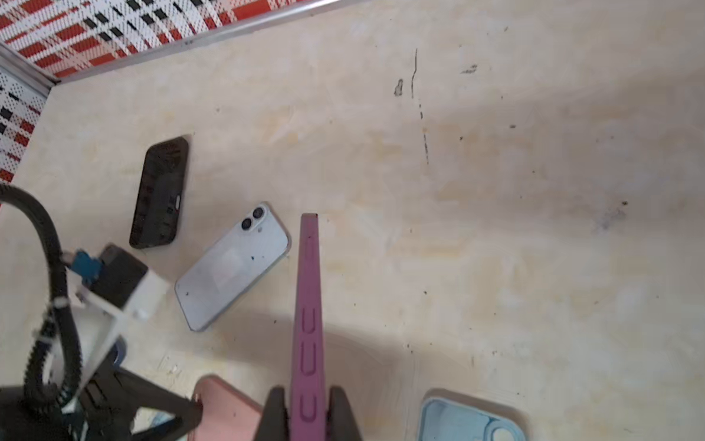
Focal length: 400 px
How much extra depth does the silver phone @ (234,267) have over the spot at pixel (423,310), in cm? Answer in a sentence.
I'd say 6.9 cm.
Estimate how far the silver phone @ (234,267) lies from the spot at pixel (590,348) in the physical scene. Report lengths in cm. Tell me briefly.
Roughly 32.7 cm in a straight line.
Tell me the distance from the viewpoint to the spot at pixel (627,31). Report lengths in cm. Tell me briefly.
About 40.1 cm from the camera.
What's the distance from my viewpoint to the spot at pixel (222,156), in cm? Tell me briefly.
51.2 cm from the camera.
camera to the spot at pixel (259,209) distance pls
Report lengths in cm. Answer in a sentence.
It's about 45.5 cm away.
Camera-to-spot at pixel (386,393) range, in cm? Answer in a sentence.
That's 35.7 cm.
I need to know if the spot at pixel (451,439) is closer than 14 cm to the camera. Write 1 for yes and 0 for no.
0
Quick one: depth of the spot at pixel (590,348), in cm? Tell me briefly.
32.9 cm from the camera.
